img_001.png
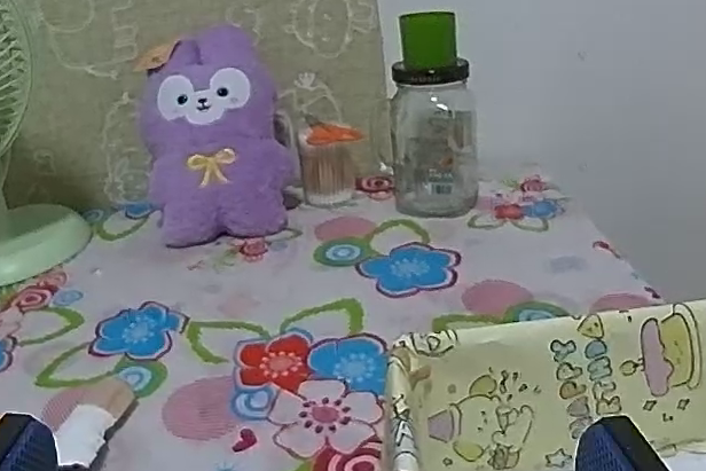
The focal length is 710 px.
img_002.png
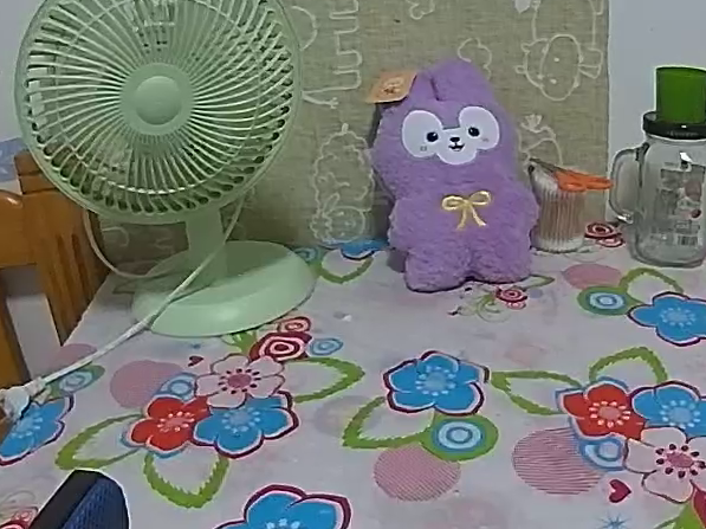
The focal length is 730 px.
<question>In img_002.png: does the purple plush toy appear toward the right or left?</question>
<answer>Right</answer>
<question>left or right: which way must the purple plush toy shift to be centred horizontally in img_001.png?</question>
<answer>Right</answer>
